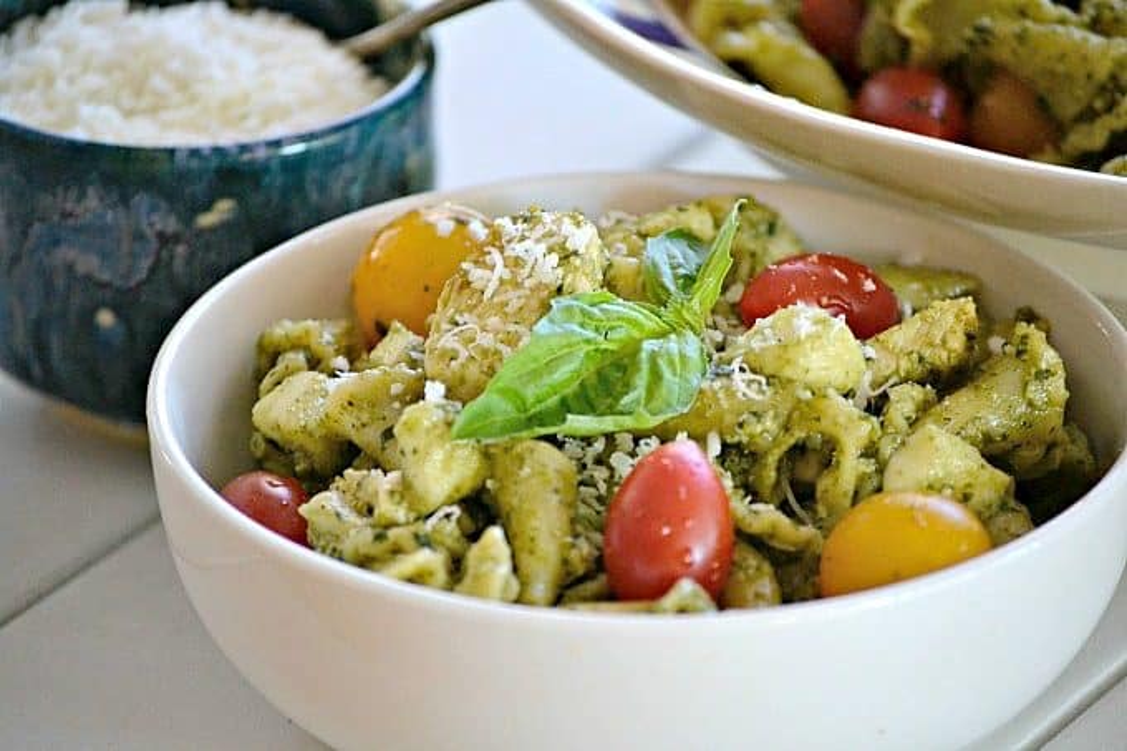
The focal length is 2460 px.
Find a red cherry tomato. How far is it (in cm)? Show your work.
Location: (668, 526)
Opposite edges: (643, 599), (695, 445)
Apparent size = √((695 − 643)² + (599 − 445)²) = 163 px
Physical size ≈ 2.6 cm
Depth = focal length × physical size ÷ apparent size = 2460 × 2.6 ÷ 163 = 39.2 cm
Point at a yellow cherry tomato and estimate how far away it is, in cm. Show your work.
Location: (897, 541)
Opposite edges: (821, 562), (981, 523)
Apparent size = √((981 − 821)² + (562 − 523)²) = 165 px
Physical size ≈ 2.7 cm
Depth = focal length × physical size ÷ apparent size = 2460 × 2.7 ÷ 165 = 40.3 cm
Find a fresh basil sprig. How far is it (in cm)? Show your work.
Location: (612, 350)
Opposite edges: (456, 436), (741, 208)
Apparent size = √((741 − 456)² + (436 − 208)²) = 365 px
Physical size ≈ 6.3 cm
Depth = focal length × physical size ÷ apparent size = 2460 × 6.3 ÷ 365 = 42.5 cm
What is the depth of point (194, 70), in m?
0.555
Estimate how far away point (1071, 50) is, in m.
0.520
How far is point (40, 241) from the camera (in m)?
0.508
